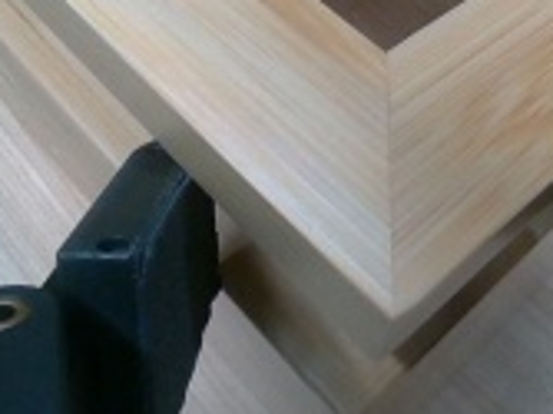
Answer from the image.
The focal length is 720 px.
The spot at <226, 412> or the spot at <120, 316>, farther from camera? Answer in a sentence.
The spot at <226, 412>, it's more distant.
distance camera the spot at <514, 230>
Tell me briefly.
About 7.8 centimeters from the camera.
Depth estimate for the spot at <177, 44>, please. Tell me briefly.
Close to 8.3 centimeters.
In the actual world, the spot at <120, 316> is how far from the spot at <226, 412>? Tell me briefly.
Around 10.6 centimeters, point to point.
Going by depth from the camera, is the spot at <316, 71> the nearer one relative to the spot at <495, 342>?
Yes.
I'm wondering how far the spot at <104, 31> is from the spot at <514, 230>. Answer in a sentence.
It comes to 5.2 centimeters.
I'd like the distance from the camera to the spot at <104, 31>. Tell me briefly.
8.4 centimeters.
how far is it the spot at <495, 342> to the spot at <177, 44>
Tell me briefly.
Straight line: 12.4 centimeters.
